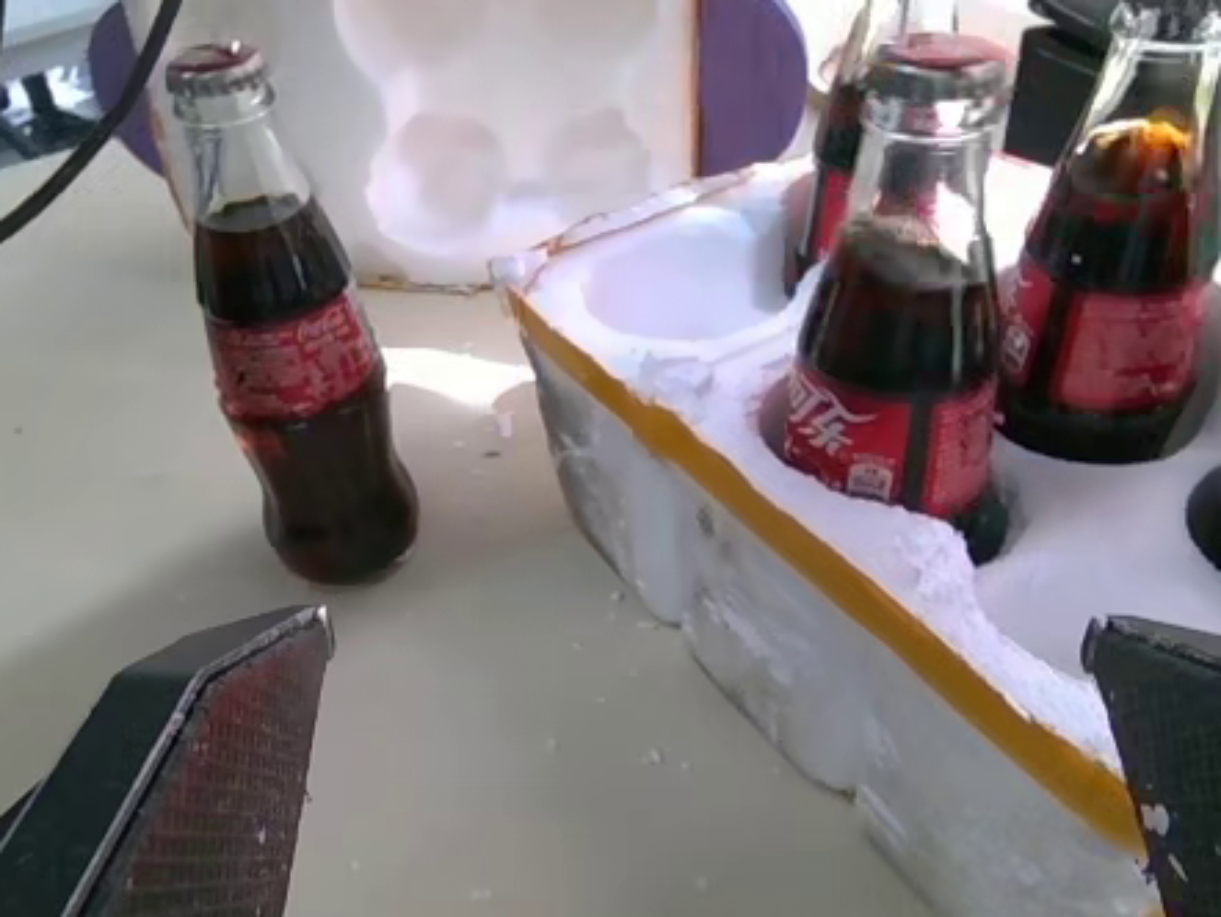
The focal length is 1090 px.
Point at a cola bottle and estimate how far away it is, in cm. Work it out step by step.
Position in the image: (879, 410)
Edges: (883, 500), (886, 45)
Size in the image = sqrt((886 - 883)^2 + (500 - 45)^2) = 455 px
Physical size ≈ 9.9 cm
Distance from the camera = focal length * physical size / size in the image = 1090 * 9.9 / 455 = 23.7 cm
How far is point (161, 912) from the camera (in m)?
0.065
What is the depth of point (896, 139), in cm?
22.5
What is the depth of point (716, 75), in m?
0.509
